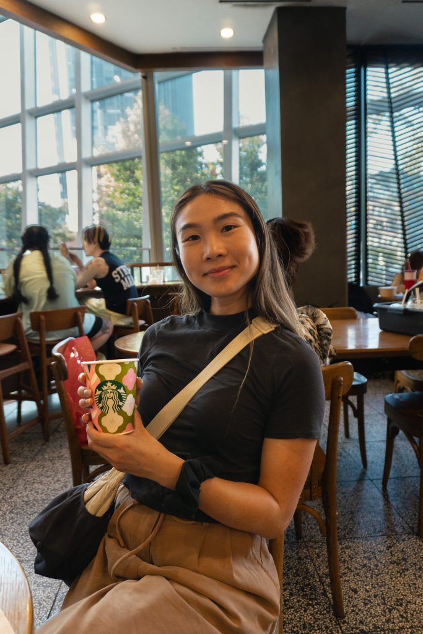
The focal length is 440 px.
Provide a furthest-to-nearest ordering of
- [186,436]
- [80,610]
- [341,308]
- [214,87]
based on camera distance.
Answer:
[214,87] > [341,308] > [186,436] > [80,610]

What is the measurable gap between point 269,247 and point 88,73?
26.7ft

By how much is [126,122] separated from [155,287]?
358cm

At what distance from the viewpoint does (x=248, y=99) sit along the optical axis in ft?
21.4

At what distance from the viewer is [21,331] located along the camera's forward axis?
10.3 ft

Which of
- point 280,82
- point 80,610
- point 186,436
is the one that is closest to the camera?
point 80,610

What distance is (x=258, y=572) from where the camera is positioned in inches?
34.5

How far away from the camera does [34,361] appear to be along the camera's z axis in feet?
12.6

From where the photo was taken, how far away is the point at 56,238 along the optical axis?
8.30 m

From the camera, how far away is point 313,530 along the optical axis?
7.09 ft

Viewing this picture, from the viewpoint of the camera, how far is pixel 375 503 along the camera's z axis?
92.9 inches

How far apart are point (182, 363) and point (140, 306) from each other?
2977 millimetres

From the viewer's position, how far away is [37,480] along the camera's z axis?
2.71m

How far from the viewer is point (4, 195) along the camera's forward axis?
9203mm

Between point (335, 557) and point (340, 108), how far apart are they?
4.27m

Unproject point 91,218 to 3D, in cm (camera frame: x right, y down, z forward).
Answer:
(-215, -178, 789)

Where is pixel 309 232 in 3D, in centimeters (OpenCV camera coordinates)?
(45, -39, 200)

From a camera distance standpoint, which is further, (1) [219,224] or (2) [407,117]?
(2) [407,117]

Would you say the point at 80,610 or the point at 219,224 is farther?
the point at 219,224

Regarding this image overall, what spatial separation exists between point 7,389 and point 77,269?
209cm

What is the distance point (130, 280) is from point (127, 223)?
350cm

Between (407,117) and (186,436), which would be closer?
(186,436)

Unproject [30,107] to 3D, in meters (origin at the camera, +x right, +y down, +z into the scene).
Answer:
(-3.57, -4.12, 8.62)
